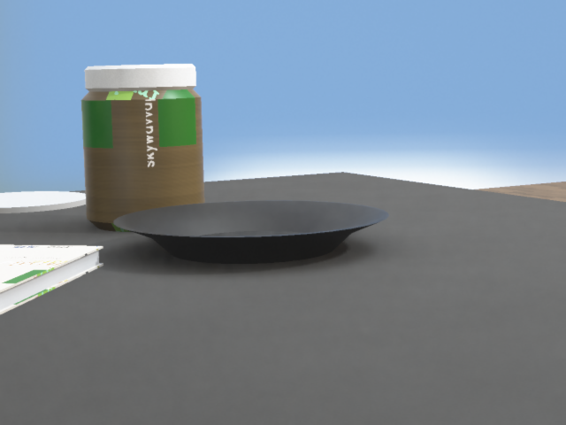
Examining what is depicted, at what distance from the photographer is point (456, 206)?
2.354 ft

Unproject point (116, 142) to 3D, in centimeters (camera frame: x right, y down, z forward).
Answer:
(-9.7, -4.1, 62.2)

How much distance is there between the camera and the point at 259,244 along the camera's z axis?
502 millimetres

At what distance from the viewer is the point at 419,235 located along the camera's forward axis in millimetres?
593

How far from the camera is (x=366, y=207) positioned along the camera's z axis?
585 mm

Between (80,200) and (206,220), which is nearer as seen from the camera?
(206,220)

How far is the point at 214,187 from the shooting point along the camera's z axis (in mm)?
880

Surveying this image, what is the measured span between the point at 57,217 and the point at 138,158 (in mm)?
116

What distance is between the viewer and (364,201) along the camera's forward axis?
75.9 centimetres

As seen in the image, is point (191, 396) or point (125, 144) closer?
point (191, 396)

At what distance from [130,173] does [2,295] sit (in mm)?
210

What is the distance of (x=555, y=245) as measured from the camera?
55.0 centimetres

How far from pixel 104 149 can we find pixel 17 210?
0.467 ft

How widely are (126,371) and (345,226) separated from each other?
0.253m

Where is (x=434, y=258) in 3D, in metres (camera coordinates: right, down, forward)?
(0.074, 0.023, 0.519)

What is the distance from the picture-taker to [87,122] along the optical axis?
2.083 ft

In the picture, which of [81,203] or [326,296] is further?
[81,203]
